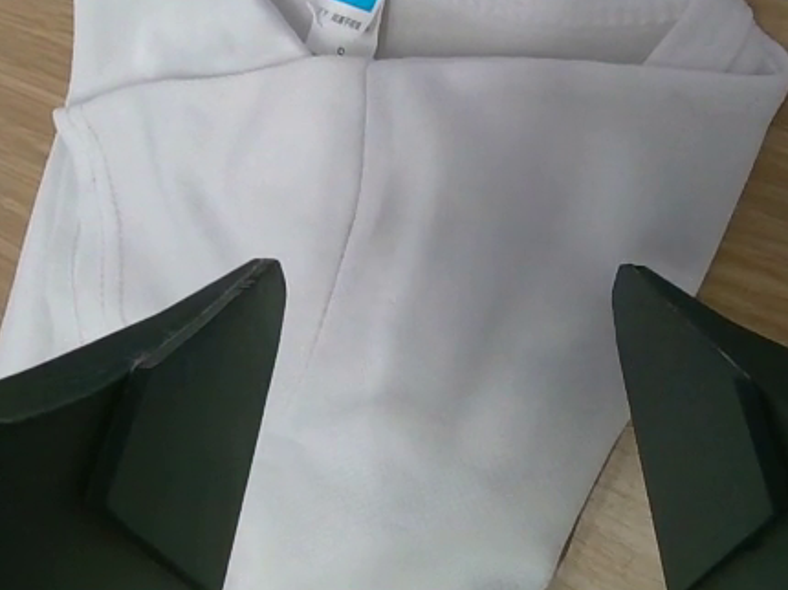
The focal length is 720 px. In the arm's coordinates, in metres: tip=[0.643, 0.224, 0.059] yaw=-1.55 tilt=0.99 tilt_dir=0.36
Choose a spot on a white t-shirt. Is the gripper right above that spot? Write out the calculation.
White t-shirt: at (541, 132)
Where the gripper would land: (492, 271)
Gap right in the picture ≈ 0.013 m
Gap up in the picture ≈ 0.032 m
Picture right, in the arm's axes = (cos(yaw), sin(yaw)) = (cos(-1.55), sin(-1.55)) = (0.021, -1.000)
Picture up, in the arm's axes = (-sin(yaw), cos(yaw)) = (1.000, 0.021)
Move = gap right × picture right + gap up × picture up = 0.013 × (0.021, -1.000) + 0.032 × (1.000, 0.021) = (0.032, -0.012) m
Target = tip + move = (0.643, 0.224) + (0.032, -0.012) = (0.675, 0.212) m
Distance to move = √(0.032² + (-0.012)²) = 0.034 m
Lined up (within 0.02 m)? 0.034 ≥ 0.02, so no
